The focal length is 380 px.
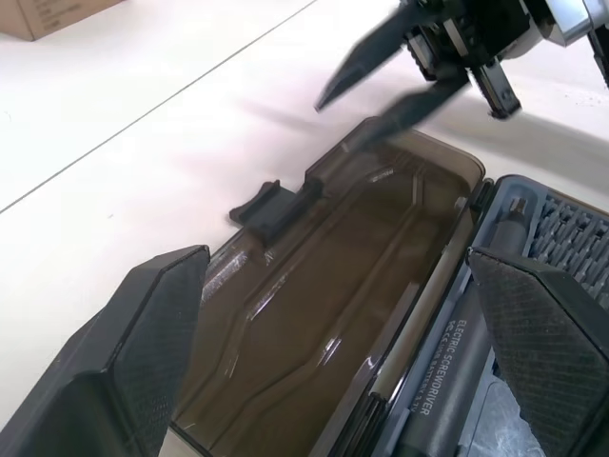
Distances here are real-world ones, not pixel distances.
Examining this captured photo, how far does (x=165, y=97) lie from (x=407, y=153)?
17.0 centimetres

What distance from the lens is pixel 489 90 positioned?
195 millimetres

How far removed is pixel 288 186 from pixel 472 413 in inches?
5.47

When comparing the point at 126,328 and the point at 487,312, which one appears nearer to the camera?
the point at 126,328

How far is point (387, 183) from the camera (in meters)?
0.22

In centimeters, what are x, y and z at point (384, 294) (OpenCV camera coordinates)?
(3.6, 2.9, 17.0)

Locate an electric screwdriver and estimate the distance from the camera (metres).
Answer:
(456, 362), 0.139 metres

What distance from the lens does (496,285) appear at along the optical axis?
8.8 cm

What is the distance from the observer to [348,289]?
0.17m

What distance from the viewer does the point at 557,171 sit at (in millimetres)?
248

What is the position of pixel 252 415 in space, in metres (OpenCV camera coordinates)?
(-0.018, 0.066, 0.132)

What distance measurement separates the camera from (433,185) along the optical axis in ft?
0.71

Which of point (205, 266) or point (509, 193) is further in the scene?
point (509, 193)

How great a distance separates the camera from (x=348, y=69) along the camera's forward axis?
18.5cm

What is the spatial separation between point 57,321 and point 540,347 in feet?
0.54

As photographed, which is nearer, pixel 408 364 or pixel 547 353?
pixel 547 353

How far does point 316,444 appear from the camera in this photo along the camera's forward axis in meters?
0.13

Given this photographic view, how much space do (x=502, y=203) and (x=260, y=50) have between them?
23.5 cm
